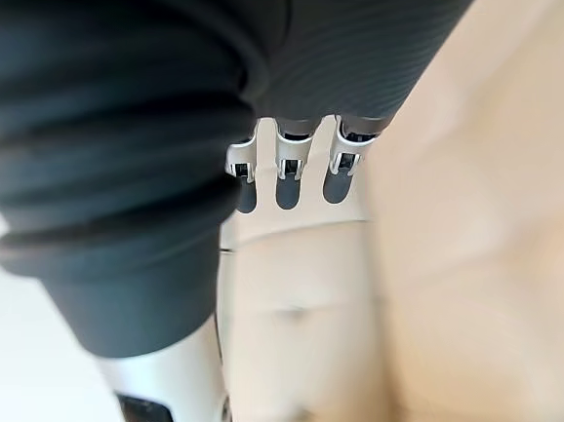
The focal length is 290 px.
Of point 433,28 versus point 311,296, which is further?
point 311,296

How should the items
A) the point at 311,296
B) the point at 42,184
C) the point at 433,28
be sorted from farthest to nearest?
the point at 311,296 > the point at 433,28 > the point at 42,184

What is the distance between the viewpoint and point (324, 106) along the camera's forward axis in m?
0.080

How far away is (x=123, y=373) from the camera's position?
0.059 meters

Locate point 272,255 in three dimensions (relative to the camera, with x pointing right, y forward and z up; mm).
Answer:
(-26, 806, -124)

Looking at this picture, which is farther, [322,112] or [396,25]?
[322,112]

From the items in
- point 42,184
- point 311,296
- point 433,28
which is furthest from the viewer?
point 311,296

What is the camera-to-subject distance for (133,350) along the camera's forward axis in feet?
0.189

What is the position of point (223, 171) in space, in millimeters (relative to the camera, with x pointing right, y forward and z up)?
(-12, 63, 8)

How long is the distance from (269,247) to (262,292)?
12.6 centimetres

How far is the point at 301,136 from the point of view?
0.152 m

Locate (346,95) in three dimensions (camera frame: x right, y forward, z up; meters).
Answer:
(0.016, 0.076, 0.028)

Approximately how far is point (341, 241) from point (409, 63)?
73.8 centimetres

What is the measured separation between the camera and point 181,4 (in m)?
0.041

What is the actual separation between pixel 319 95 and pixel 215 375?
75 mm

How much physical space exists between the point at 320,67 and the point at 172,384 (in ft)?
0.254

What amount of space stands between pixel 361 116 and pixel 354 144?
0.060 meters

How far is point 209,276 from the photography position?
0.066 meters

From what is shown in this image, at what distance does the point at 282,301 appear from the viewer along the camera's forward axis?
76.1 cm

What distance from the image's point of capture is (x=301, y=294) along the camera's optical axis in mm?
760

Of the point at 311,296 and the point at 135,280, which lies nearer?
the point at 135,280

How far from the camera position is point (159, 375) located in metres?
0.061

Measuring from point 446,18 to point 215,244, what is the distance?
0.225ft
